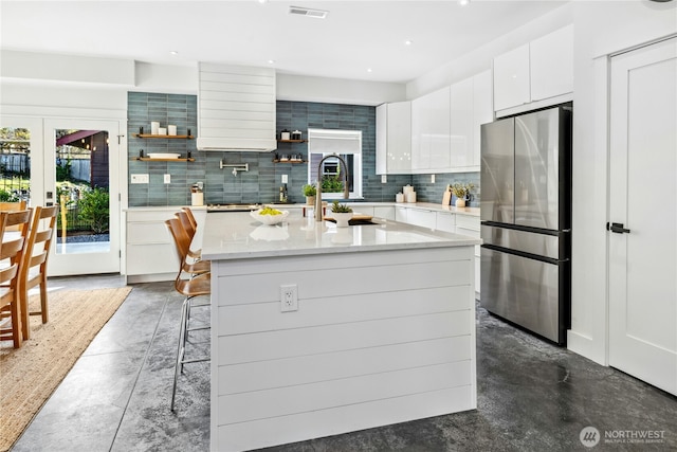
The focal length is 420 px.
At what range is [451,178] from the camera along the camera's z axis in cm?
564

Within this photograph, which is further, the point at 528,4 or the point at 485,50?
the point at 485,50

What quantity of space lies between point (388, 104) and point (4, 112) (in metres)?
4.89

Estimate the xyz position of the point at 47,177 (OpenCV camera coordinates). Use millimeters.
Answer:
(-3690, -616, 5344)

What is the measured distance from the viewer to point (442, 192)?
19.1 feet

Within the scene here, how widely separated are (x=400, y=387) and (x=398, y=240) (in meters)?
0.75

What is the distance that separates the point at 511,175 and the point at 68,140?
17.3 ft

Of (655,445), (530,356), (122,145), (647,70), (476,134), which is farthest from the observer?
(122,145)

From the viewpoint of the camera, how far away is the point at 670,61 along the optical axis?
2.38m

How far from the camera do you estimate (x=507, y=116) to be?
12.9 feet

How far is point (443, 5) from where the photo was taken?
3.60 meters

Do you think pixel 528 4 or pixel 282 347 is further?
pixel 528 4

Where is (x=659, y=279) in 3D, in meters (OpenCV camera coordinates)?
(1.88, 0.32, 2.47)

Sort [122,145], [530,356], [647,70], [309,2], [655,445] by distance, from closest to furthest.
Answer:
[655,445]
[647,70]
[530,356]
[309,2]
[122,145]

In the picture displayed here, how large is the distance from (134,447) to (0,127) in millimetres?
5054

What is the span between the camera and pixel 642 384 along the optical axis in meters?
2.53

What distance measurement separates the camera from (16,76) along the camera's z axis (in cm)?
478

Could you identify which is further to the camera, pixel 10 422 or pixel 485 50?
pixel 485 50

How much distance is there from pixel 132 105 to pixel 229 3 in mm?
2665

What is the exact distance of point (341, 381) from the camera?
6.68 ft

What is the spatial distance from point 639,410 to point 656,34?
2.09 m

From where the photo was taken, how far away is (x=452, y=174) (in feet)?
18.4

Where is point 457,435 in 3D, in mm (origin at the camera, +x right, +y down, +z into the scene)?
(568, 999, 2014)
